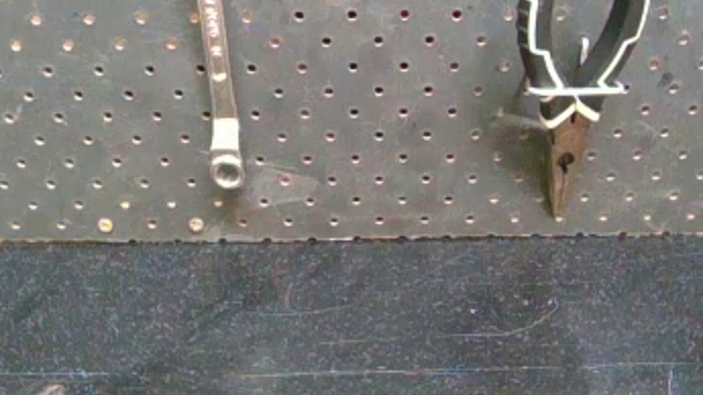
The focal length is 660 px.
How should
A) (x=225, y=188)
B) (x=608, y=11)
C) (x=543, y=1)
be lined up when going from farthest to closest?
(x=225, y=188) → (x=608, y=11) → (x=543, y=1)

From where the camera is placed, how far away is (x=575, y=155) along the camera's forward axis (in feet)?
1.135

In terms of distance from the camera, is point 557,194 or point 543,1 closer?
point 543,1

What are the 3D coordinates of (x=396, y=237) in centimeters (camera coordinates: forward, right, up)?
(38.5, 2.6, -2.3)

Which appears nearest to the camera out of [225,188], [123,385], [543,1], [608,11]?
[543,1]

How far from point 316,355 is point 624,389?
0.454ft

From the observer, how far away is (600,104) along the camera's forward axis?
0.317 metres

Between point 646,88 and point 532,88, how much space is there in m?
0.077

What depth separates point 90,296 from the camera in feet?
1.152

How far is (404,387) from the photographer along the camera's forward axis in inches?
11.53

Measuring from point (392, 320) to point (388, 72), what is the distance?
4.94 inches

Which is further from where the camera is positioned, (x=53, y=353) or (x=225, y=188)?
(x=225, y=188)

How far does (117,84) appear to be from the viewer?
342 mm

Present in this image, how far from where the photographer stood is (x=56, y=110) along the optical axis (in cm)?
34.9

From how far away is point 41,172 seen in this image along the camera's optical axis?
14.43 inches

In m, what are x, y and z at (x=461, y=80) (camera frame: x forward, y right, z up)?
(0.338, 0.057, 0.061)

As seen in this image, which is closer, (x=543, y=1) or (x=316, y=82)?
(x=543, y=1)

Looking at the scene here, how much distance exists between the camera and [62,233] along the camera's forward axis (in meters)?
0.386

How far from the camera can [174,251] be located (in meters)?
0.380

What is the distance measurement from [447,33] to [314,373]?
176mm

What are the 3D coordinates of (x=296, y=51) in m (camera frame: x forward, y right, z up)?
(0.332, -0.027, 0.074)

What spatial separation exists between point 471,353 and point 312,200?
0.405ft

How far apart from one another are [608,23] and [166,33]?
8.35 inches
